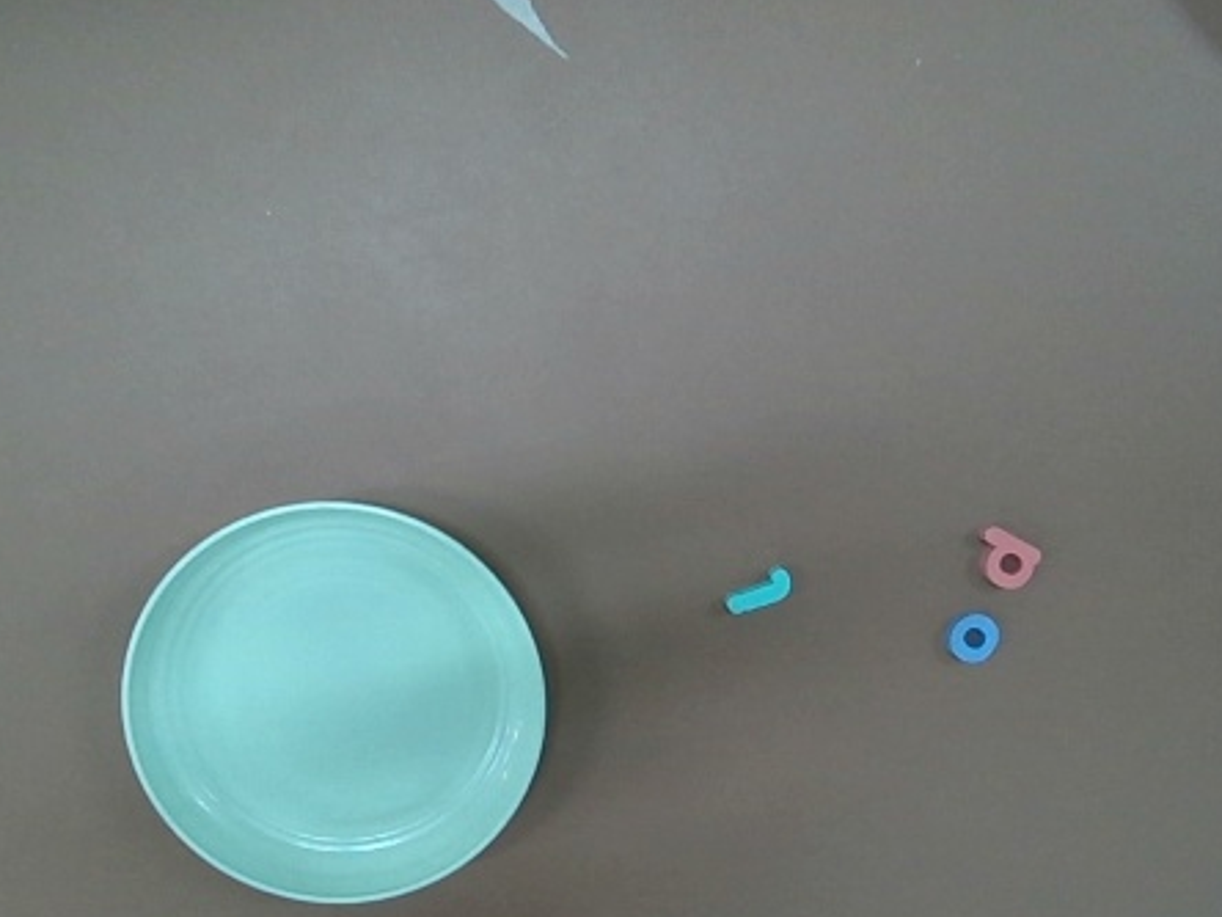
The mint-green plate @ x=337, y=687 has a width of 7.7 in.
